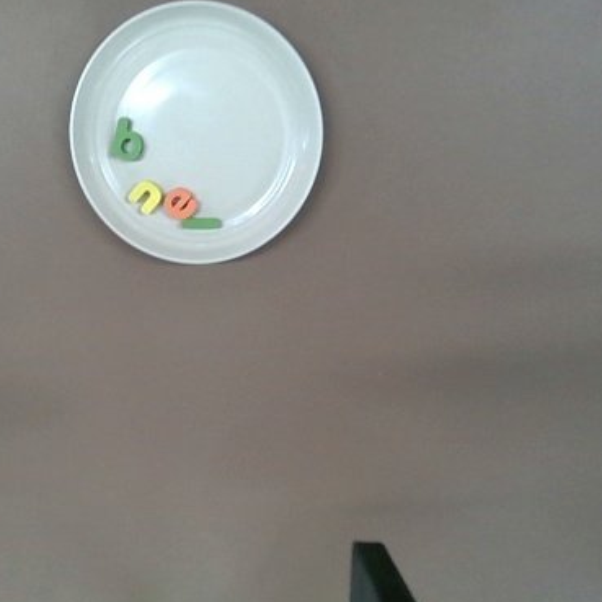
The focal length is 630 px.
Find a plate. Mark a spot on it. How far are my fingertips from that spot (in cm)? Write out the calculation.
Where the fingertips would meet: at (171, 555), depth ≈ 16.4 cm
Plate: at (211, 85), depth ≈ 50.1 cm
Forward = object depth - fingertip depth = 50.1 - 16.4 = 33.7 cm
Right of the fingertips ≈ 0.9 cm
Down from the fingertips ≈ -25.1 cm
Total distance = sqrt(forward^2 + right^2 + down^2) = sqrt(33.7^2 + 0.9^2 + (-25.1)^2) = 42.0 cm
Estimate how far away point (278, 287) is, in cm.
54.9
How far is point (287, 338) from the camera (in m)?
0.561
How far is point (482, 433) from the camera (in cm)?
57.4
